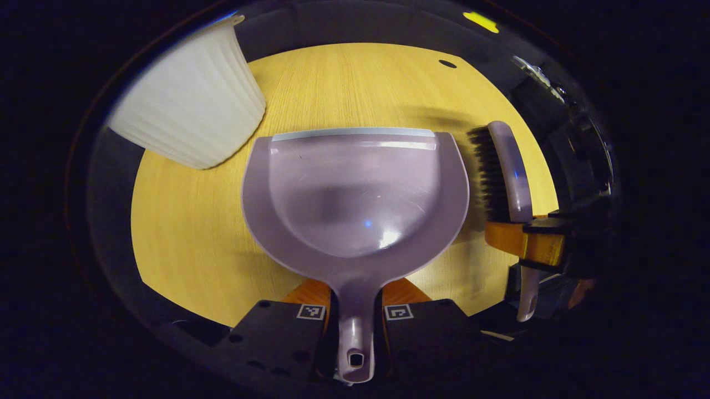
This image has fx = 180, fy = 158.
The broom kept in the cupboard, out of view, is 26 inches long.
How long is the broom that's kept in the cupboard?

26 inches

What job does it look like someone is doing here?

Sweeping up a table

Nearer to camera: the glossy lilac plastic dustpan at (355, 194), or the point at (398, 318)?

the point at (398, 318)

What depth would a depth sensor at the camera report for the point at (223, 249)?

about 14.0 centimeters

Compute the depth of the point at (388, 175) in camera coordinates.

about 14.3 centimeters

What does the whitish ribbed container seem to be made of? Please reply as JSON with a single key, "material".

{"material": "plastic"}

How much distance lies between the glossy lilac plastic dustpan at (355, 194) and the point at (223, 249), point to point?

about 14.9 centimeters

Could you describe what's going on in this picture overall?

A wide-angle view looks down on a light wood-coloured table, with a pale purple dustpan in the middle held by a gripper. A matching brush is held by another gripper on the right, and a whitish ribbed container stands at the upper left. The edges of the view are dark.

